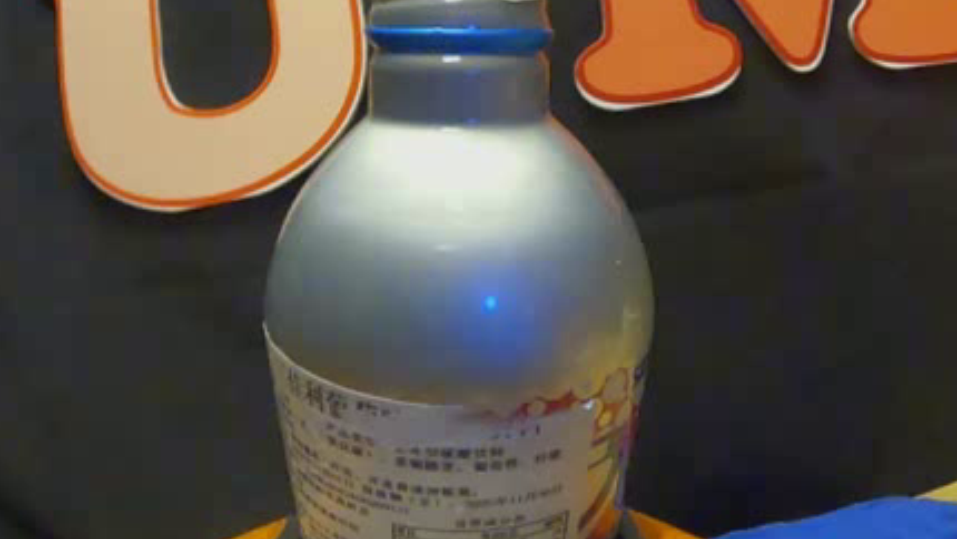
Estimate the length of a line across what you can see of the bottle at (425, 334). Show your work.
True size ≈ 5.3 cm
Opposite edges: (264, 312), (644, 364)
Size in pixels = √((644 − 264)² + (364 − 312)²) = 384 px
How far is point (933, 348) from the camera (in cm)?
38.4
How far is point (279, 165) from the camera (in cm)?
41.0
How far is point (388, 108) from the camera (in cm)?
9.3
